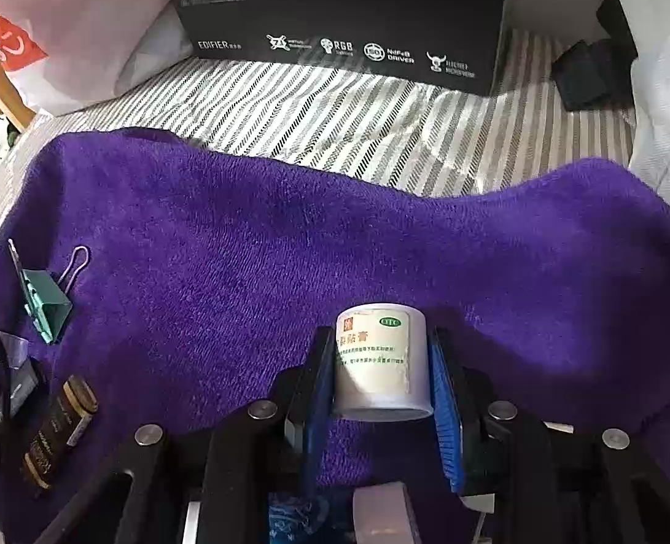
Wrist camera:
Does the spot at (635, 121) or the spot at (312, 400) sit farther from the camera? Tell me briefly.
The spot at (635, 121) lies farther out.
Roughly how much farther back than the spot at (506, 331) is the spot at (516, 61)? Tell me briefly.
The spot at (516, 61) is farther by 67 mm.
Guess how far the spot at (438, 247) is from the lens. Tell me briefly.
115 mm.
